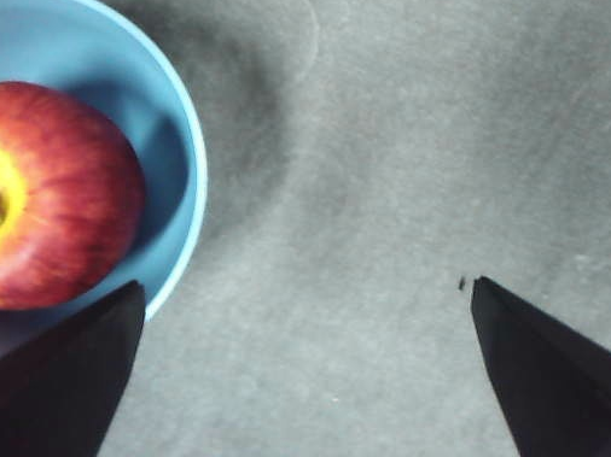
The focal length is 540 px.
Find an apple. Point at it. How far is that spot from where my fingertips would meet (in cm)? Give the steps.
Where the fingertips would meet: at (313, 296), depth ~ 12.3 cm
Apple: at (29, 179), depth ~ 15.2 cm
Ahead = object depth - fingertip depth = 15.2 - 12.3 = 2.9 cm
Right of the fingertips ~ -7.9 cm
Down from the fingertips ~ -2.6 cm
Total distance = sqrt(ahead**2 + right**2 + down**2) = sqrt(2.9**2 + (-7.9)**2 + (-2.6)**2) = 8.8 cm
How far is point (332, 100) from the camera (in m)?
0.221
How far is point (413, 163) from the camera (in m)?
0.220
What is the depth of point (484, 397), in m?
0.216
